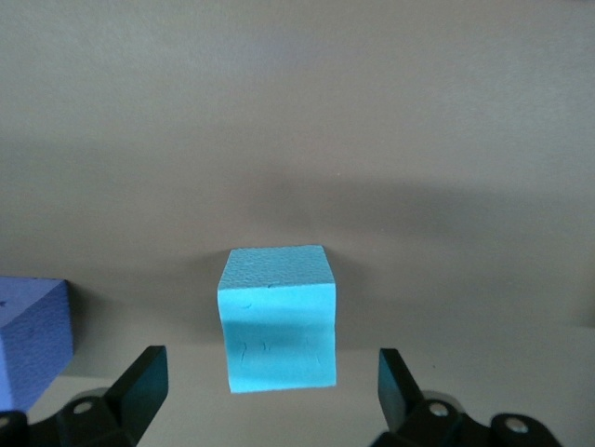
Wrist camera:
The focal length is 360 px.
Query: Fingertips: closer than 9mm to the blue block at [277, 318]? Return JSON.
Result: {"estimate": false}
